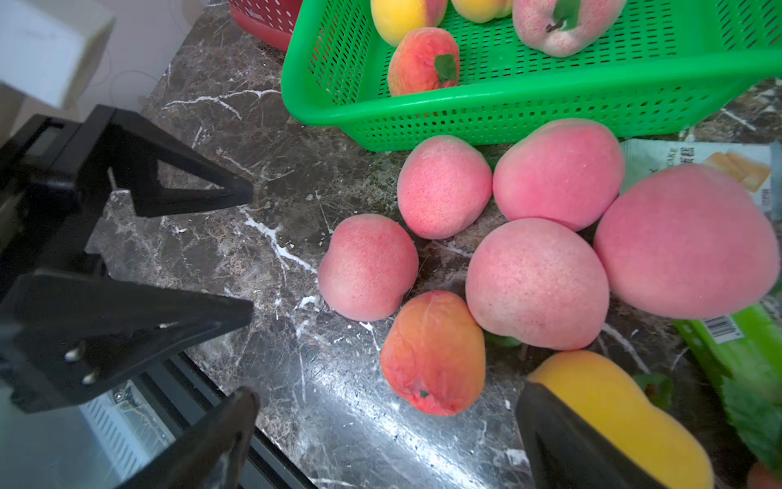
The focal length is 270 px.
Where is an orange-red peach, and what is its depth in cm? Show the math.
Pixel: (433, 357)
Edges: (381, 353), (484, 353)
Span in the image = 484 − 381 = 103 px
Physical span ≈ 6.6 cm
Depth = focal length × physical span ÷ span in the image = 270 × 6.6 ÷ 103 = 17.3 cm
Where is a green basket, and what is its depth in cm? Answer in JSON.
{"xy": [631, 84], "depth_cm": 14.6}
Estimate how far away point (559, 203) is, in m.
0.173
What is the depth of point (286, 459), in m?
0.250
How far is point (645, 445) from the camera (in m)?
0.122
